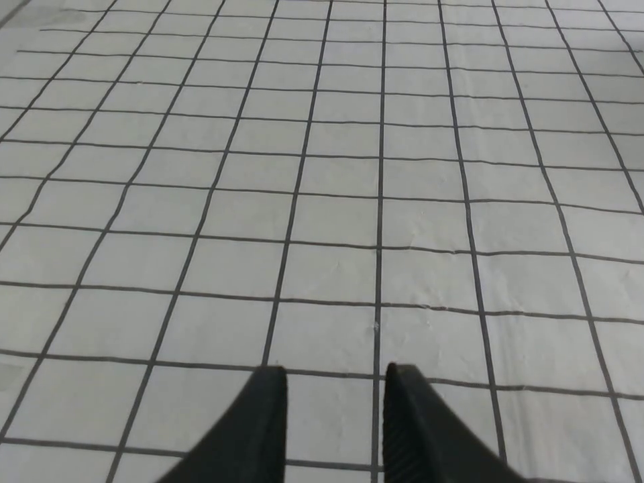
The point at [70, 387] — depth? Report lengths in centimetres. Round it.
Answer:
25
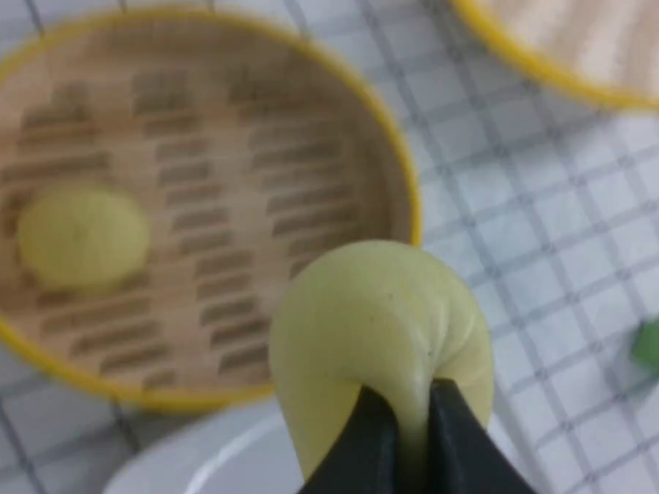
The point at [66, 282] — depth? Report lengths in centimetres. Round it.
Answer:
31
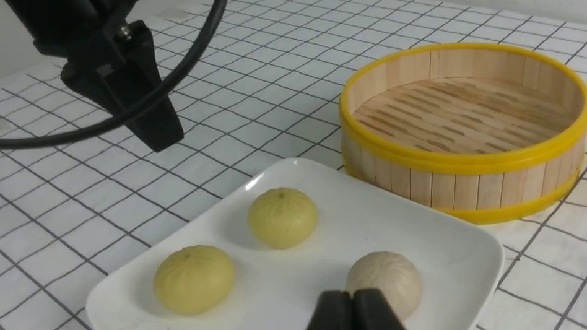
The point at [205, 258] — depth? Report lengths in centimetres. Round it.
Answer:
42
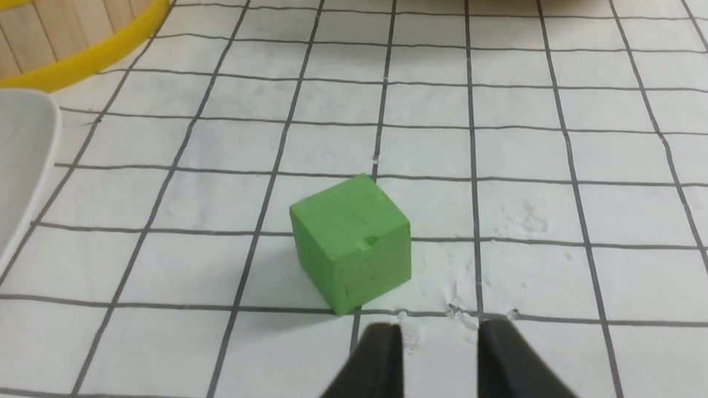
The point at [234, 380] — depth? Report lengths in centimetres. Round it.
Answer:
25
